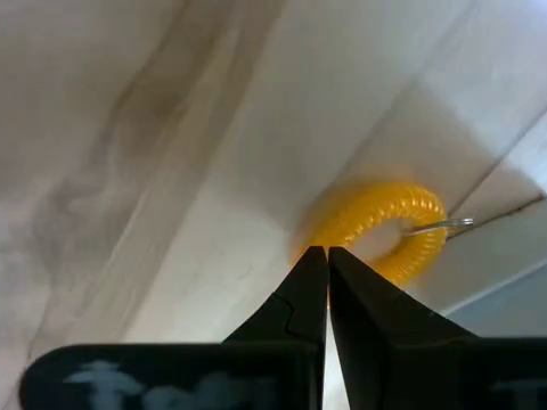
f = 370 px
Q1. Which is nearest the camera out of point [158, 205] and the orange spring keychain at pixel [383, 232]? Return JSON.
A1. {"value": "point [158, 205]"}

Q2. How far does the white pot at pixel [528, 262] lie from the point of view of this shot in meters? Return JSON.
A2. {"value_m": 0.123}

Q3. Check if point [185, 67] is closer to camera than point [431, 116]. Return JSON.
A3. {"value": true}

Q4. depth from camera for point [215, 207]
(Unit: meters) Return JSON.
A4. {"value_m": 0.096}

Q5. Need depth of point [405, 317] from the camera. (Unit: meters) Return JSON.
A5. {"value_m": 0.064}

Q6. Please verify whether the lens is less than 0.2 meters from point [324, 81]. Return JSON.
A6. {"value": true}

